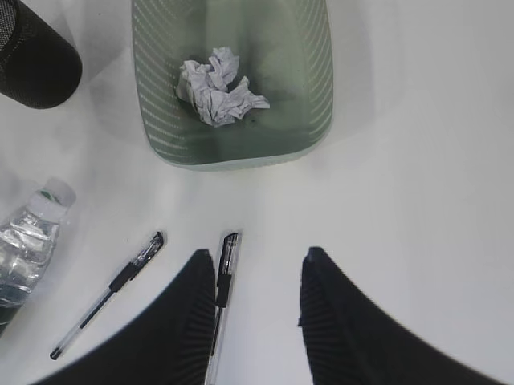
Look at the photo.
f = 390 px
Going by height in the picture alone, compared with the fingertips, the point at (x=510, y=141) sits higher.
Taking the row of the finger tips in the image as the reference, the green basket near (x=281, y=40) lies above it.
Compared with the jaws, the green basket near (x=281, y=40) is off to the right.
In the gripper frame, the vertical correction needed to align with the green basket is 3 cm up.
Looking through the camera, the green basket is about 40 cm away.
